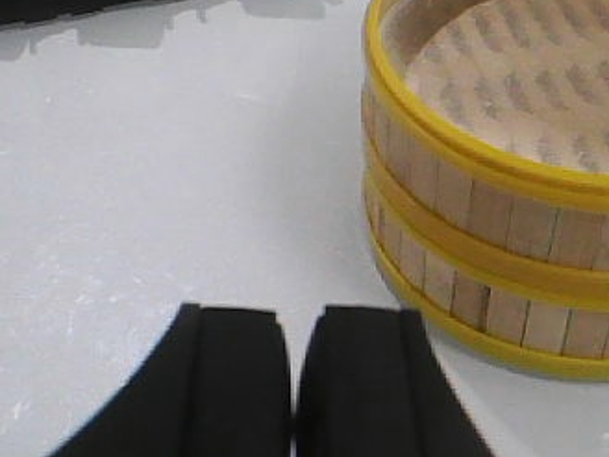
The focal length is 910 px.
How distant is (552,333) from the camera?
0.415 m

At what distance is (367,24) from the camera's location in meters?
0.395

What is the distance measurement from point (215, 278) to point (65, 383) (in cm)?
9.3

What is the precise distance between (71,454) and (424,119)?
30.4 cm

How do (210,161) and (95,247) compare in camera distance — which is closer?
(95,247)

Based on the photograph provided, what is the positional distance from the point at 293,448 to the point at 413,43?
35.7cm

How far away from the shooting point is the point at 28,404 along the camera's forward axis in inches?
17.33

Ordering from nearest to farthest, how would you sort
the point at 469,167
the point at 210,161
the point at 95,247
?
the point at 469,167 → the point at 95,247 → the point at 210,161

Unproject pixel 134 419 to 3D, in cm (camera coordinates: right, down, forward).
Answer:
(-1.6, 1.8, 8.8)

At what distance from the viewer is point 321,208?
20.31 inches

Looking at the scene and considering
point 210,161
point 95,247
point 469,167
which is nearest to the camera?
point 469,167

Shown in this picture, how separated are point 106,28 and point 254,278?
258 millimetres

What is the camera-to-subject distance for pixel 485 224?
0.384 m

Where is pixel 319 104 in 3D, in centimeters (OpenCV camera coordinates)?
(0.9, -7.9, 57.6)

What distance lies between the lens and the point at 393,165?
41.5cm

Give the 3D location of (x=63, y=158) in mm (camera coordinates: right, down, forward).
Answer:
(-148, -43, 555)

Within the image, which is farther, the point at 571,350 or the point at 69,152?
the point at 69,152

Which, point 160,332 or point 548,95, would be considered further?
point 160,332

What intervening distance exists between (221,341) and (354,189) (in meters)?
0.422

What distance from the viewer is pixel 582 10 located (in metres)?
0.458

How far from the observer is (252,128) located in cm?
56.4

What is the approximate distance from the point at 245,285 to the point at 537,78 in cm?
18.3

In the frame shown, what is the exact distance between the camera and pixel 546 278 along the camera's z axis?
38.8cm
